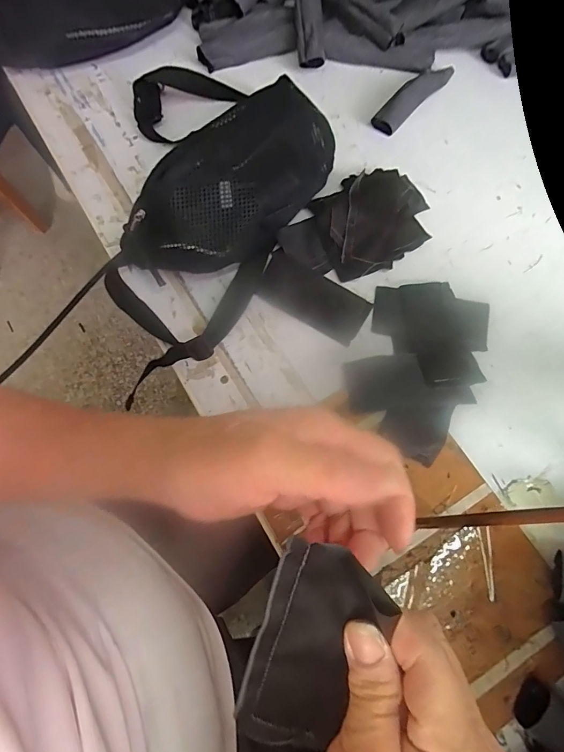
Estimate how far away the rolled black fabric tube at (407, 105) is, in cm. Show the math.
Endpoints: (380, 132), (451, 66)
Actual size ≈ 12.0 cm
Size in pixels = √((451 - 380)² + (132 - 66)²) = 97 px
Focal length ≈ 400 px
Depth = focal length × actual size / size in pixels = 400 × 12.0 / 97 = 49.5 cm
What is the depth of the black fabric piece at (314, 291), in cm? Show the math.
Endpoints: (264, 270), (361, 328)
Actual size ≈ 11.6 cm
Size in pixels = √((361 - 264)² + (328 - 270)²) = 113 px
Depth = focal length × actual size / size in pixels = 400 × 11.6 / 113 = 41.1 cm
